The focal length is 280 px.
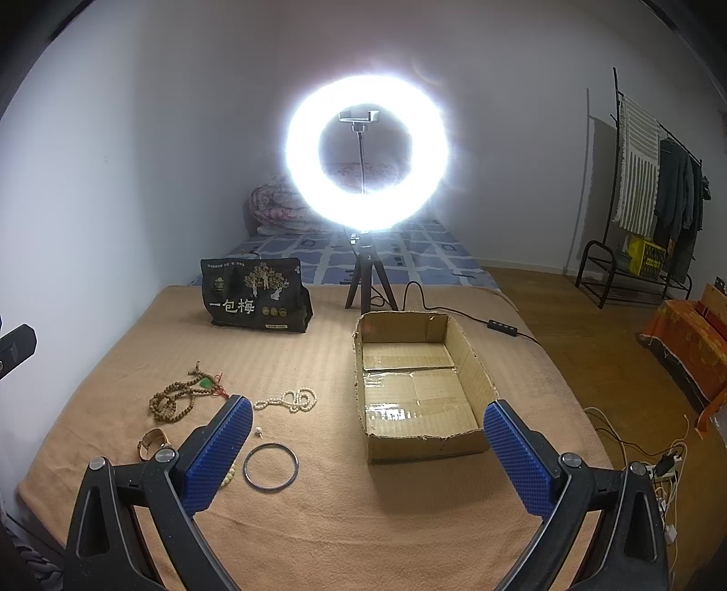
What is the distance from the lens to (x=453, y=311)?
0.631 meters

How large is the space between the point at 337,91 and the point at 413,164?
6.97 inches

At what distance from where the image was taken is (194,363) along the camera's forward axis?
0.449 m

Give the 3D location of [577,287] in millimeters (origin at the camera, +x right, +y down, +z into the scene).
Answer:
(1563, -210, 1623)

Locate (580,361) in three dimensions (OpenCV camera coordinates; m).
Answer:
(0.947, 0.201, 0.959)

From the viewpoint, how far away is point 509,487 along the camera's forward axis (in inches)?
10.35

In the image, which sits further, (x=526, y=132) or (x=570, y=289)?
(x=570, y=289)

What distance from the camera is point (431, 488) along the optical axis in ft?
0.901

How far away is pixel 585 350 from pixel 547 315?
0.322m

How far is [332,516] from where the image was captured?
24.6 centimetres

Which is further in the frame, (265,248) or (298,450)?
(265,248)

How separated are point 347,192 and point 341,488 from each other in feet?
1.485

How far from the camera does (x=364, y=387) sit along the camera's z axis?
415mm

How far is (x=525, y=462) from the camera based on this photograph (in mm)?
69

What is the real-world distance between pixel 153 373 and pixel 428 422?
49.4cm

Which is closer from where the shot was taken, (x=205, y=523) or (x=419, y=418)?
(x=205, y=523)

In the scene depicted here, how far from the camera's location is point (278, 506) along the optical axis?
0.249 metres

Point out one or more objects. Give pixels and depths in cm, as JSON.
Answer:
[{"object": "floor", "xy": [591, 341], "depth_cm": 107.6}]
